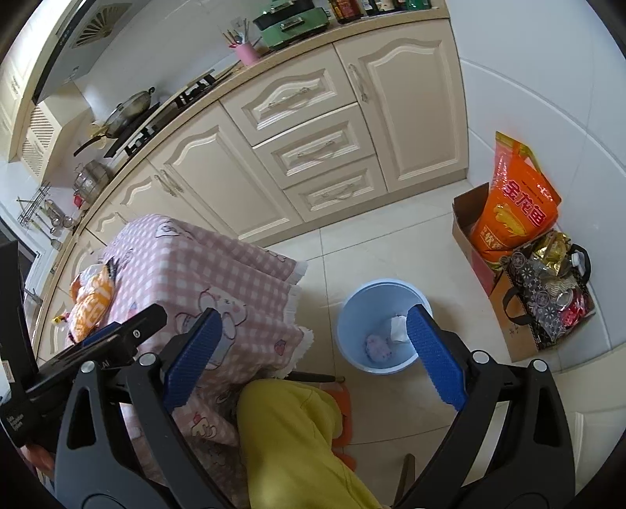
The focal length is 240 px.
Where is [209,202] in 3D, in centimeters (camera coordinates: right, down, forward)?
(-45.9, -16.9, 97.6)

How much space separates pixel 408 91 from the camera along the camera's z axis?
65.4cm

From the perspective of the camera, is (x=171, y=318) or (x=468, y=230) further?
(x=468, y=230)

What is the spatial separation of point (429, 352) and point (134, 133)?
3.983 feet

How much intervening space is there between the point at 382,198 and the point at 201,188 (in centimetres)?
78.3

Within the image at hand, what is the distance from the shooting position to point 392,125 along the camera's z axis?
2.500 ft

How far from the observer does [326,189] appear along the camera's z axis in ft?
3.20

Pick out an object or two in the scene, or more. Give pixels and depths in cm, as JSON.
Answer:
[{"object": "yellow trouser leg", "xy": [297, 442], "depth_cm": 25.4}, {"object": "crumpled plastic bag", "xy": [377, 346], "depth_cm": 70.8}]

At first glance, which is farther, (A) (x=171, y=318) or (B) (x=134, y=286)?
(B) (x=134, y=286)

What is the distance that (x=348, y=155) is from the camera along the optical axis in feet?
2.80

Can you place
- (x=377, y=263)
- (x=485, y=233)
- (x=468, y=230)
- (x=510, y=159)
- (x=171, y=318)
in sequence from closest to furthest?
(x=171, y=318)
(x=510, y=159)
(x=485, y=233)
(x=468, y=230)
(x=377, y=263)

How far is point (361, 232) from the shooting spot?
1.06 metres

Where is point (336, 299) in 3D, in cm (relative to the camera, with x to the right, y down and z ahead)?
(8.7, 22.7, 92.5)

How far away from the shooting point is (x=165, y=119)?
33.62 inches

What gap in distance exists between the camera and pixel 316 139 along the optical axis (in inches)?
31.28

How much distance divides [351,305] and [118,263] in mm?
559

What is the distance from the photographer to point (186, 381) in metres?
0.07

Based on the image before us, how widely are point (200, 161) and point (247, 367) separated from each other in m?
0.77
